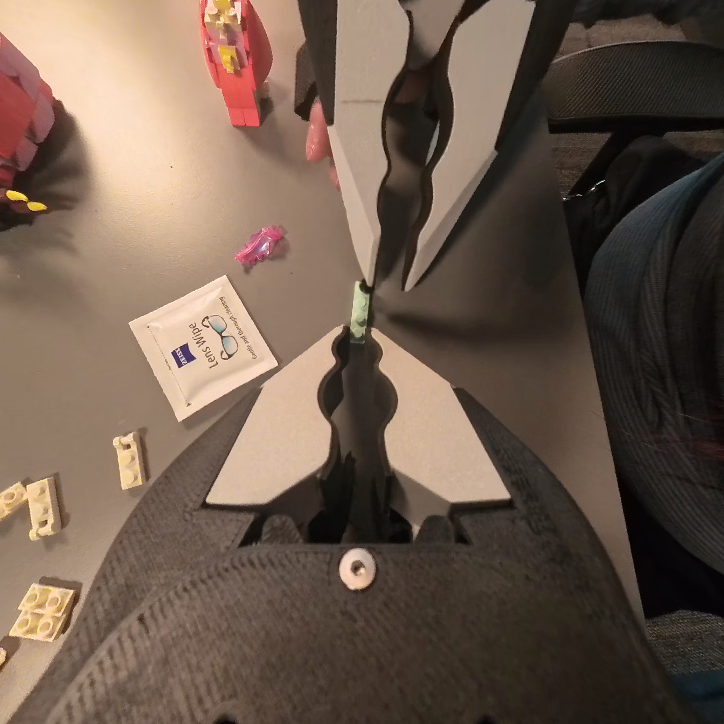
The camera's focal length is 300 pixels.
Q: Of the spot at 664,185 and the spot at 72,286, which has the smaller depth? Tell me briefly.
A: The spot at 72,286 is in front.
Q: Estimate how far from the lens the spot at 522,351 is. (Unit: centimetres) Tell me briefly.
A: I'd estimate 16.0 centimetres.
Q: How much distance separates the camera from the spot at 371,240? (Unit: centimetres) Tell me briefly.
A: 13.3 centimetres, roughly.
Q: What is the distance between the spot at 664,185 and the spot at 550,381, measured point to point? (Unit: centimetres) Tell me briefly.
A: Estimated: 26.8 centimetres.
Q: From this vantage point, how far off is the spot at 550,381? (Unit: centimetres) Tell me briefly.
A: Estimated at 15.8 centimetres.
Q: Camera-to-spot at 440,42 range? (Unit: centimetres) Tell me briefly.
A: About 12.3 centimetres from the camera.
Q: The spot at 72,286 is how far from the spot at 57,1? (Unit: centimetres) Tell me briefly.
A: Close to 18.6 centimetres.
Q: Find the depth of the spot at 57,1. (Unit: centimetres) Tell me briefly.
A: Roughly 18.1 centimetres.
